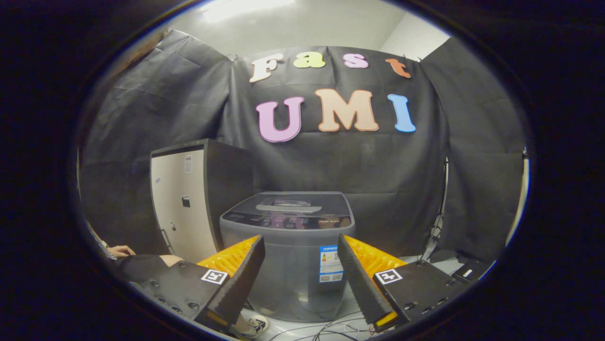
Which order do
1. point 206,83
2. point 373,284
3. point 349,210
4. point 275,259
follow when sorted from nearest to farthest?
1. point 373,284
2. point 275,259
3. point 349,210
4. point 206,83

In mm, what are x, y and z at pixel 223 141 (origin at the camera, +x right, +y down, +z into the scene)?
(-527, -252, 858)

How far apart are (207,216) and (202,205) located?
3.9 centimetres

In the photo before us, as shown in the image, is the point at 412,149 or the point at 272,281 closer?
the point at 272,281

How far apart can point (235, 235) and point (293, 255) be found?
0.169 metres

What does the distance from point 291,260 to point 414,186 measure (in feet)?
2.579

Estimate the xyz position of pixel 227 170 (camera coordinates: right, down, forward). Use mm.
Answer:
(-258, -24, 457)

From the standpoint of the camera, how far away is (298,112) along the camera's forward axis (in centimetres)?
77.3

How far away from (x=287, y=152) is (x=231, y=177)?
1.364ft

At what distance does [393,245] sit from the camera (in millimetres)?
789

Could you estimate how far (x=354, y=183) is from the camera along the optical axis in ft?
2.551

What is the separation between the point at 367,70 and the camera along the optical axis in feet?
2.321

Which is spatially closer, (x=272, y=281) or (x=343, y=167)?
(x=272, y=281)

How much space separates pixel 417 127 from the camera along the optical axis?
0.697 metres

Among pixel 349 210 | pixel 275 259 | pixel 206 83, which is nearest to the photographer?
pixel 275 259

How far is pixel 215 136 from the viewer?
841mm

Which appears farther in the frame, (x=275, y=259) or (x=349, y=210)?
(x=349, y=210)

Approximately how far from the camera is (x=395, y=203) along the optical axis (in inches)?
29.77

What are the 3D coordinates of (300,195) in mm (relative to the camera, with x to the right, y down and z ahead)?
(-25, 89, 621)

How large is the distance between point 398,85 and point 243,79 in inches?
42.28

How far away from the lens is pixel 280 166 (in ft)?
2.785

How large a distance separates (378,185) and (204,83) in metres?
1.317

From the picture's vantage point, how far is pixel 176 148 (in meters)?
0.345
